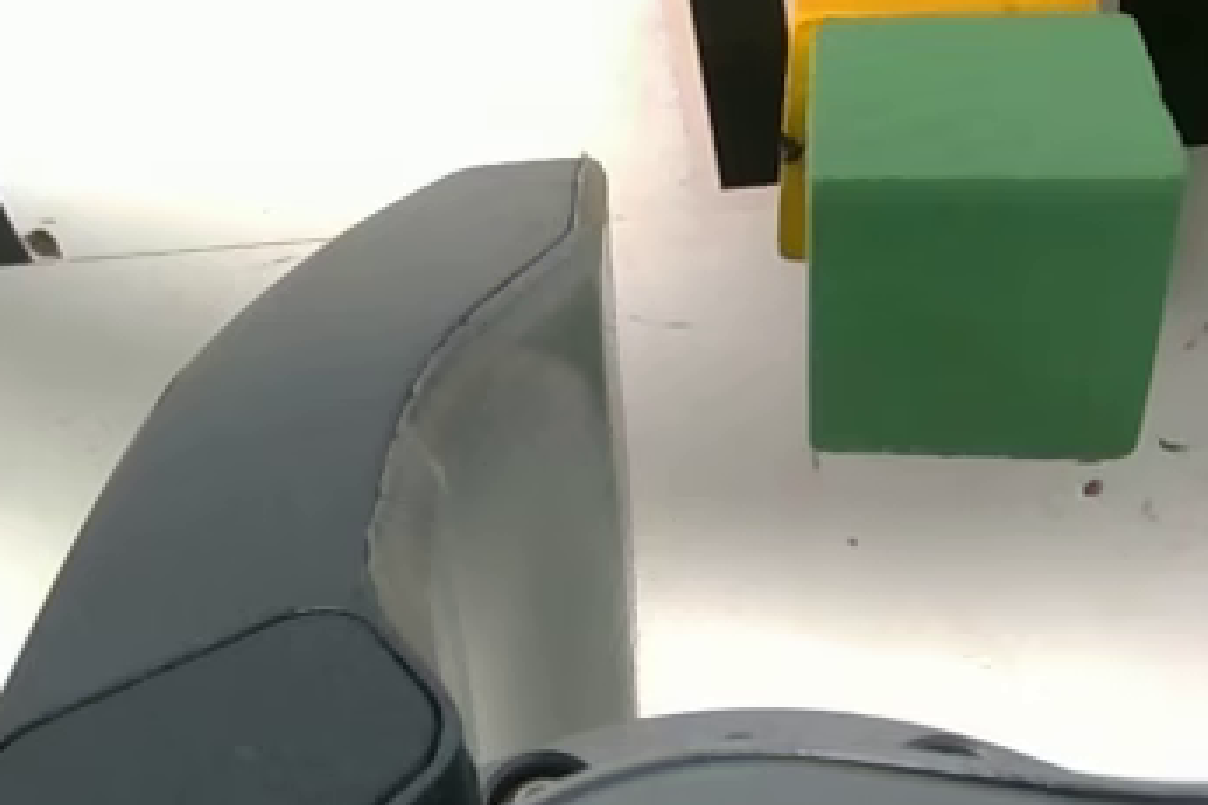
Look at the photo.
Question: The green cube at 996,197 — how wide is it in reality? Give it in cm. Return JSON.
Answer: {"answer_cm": 3.7}

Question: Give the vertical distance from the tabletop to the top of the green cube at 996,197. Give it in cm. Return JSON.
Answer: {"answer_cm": 12.7}

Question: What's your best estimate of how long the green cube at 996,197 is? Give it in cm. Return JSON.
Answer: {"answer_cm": 5.2}

